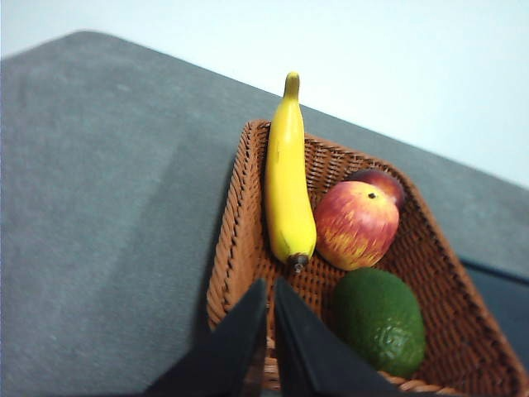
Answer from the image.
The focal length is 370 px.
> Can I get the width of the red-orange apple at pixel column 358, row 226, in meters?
0.075
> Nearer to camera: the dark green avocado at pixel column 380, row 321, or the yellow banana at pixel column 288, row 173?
dark green avocado
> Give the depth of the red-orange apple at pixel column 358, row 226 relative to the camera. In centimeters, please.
29.7
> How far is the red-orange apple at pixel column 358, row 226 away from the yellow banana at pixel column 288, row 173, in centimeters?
8.1
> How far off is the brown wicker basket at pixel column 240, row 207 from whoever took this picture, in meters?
0.257
